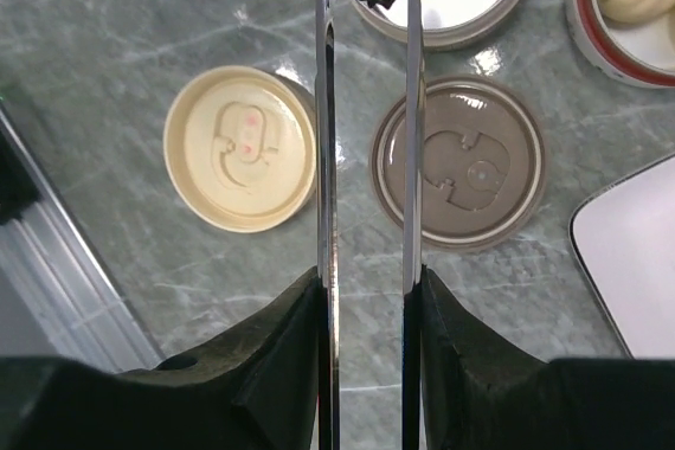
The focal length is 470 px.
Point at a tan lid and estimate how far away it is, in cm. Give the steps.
Location: (238, 137)
Edge pixels: (239, 66), (239, 231)
Span in the image = 231 - 66 = 165 px
True span ≈ 11.7 cm
Depth = focal length × true span / span in the image = 470 × 11.7 / 165 = 33.3 cm
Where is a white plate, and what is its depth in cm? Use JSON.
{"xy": [667, 239], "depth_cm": 29.5}
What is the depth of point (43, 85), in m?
0.37
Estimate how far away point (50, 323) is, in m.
0.41
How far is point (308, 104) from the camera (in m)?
0.33
